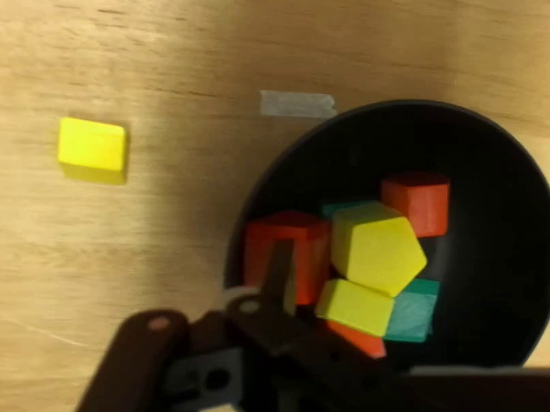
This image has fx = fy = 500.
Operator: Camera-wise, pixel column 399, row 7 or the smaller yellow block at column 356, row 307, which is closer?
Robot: The smaller yellow block at column 356, row 307.
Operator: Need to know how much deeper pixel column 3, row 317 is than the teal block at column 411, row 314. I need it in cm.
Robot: 3.8cm.
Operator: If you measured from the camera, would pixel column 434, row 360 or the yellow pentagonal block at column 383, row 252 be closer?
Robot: The yellow pentagonal block at column 383, row 252.
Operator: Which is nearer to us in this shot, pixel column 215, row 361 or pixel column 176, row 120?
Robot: Pixel column 215, row 361.
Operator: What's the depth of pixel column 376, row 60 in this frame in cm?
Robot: 27.1cm.
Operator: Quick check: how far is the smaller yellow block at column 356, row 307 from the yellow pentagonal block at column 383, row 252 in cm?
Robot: 2.7cm.
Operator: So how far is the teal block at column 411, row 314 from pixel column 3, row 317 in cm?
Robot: 20.8cm.
